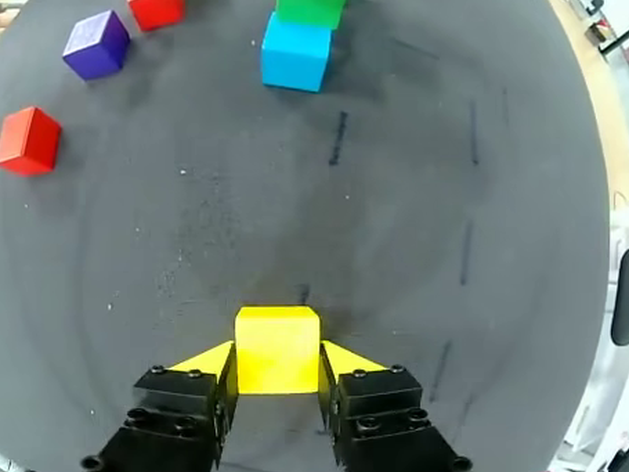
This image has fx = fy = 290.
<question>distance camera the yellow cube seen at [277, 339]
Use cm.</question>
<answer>About 9.7cm.</answer>
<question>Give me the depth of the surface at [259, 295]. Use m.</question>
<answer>About 0.126m.</answer>
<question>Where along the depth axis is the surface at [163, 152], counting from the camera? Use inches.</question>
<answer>About 5.0in.</answer>
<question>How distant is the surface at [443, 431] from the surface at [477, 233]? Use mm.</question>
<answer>About 117mm.</answer>
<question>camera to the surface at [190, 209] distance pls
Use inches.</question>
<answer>About 5.0in.</answer>
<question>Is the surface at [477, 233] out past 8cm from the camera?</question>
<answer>Yes.</answer>
